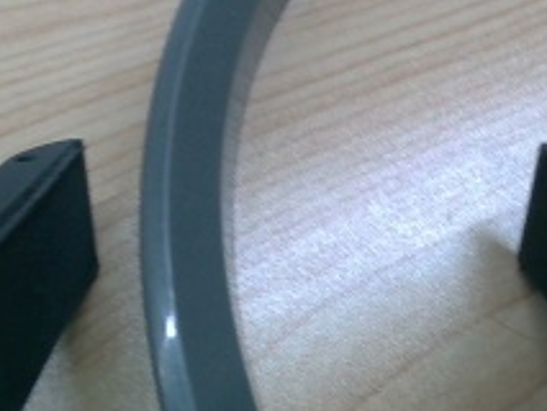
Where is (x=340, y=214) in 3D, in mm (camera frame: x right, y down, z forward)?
(13, 2, 107)

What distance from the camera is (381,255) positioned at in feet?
0.34

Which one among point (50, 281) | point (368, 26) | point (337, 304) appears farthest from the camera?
point (368, 26)

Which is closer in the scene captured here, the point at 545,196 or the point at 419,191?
the point at 545,196

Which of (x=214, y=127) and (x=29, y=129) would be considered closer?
(x=214, y=127)

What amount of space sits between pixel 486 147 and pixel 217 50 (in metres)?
0.06

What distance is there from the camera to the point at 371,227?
0.11 metres

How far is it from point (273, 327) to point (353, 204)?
0.092 ft

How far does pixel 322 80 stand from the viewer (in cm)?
11.9

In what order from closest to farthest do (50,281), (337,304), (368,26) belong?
1. (50,281)
2. (337,304)
3. (368,26)

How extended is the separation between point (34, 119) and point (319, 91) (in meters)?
0.06

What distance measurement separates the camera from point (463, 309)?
100 millimetres

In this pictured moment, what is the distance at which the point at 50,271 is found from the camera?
3.13 inches

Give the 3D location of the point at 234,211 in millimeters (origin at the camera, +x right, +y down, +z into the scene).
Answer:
(-7, 1, 106)

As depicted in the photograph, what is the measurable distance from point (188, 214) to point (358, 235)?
0.04 meters

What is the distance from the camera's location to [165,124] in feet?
0.29

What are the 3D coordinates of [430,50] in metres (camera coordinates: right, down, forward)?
(0.035, -0.035, 0.122)

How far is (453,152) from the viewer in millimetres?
112

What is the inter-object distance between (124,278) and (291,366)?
1.32 inches

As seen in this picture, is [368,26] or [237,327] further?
[368,26]

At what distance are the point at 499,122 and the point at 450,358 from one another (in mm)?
51

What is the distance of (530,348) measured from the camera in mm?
97

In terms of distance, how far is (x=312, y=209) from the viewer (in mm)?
107
